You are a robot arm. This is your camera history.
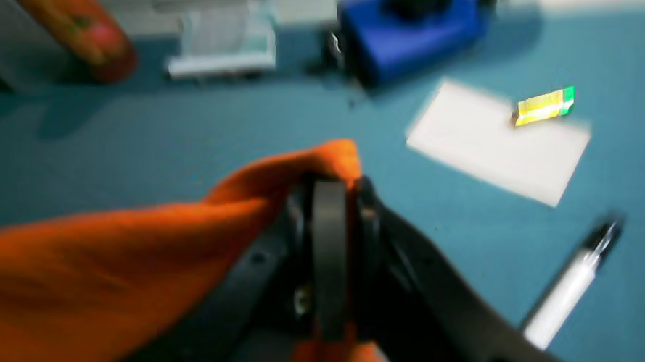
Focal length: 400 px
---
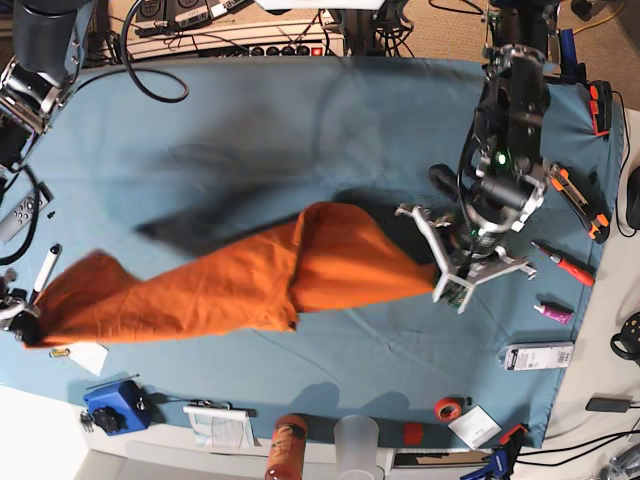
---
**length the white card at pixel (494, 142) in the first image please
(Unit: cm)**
13.9 cm

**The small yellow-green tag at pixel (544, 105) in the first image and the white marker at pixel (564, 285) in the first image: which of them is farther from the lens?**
the small yellow-green tag

